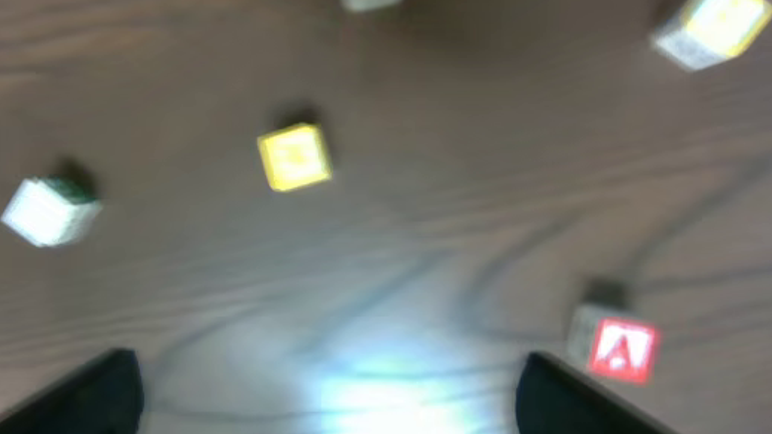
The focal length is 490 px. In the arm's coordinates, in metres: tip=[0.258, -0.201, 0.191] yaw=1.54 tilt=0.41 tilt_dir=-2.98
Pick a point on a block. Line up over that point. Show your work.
Block: pixel (710, 31)
Spot straight below the gripper: (350, 243)
Offset right in the image ≈ 0.180 m
Offset up in the image ≈ 0.116 m
Image right, in the arm's axes = (cos(yaw), sin(yaw)) = (cos(1.54), sin(1.54)) = (0.031, 1.000)
Image up, in the arm's axes = (-sin(yaw), cos(yaw)) = (-1.000, 0.031)
Move = offset right * image right + offset up * image up = 0.180 * (0.031, 1.000) + 0.116 * (-1.000, 0.031) = (-0.110, 0.184) m
Goal = tip + move = (0.258, -0.201) + (-0.110, 0.184) = (0.148, -0.017) m
Distance to move = sqrt((-0.110)^2 + 0.184^2) = 0.214 m
Lined up before the move (within 0.02 m)? 0.214 >= 0.02, so no
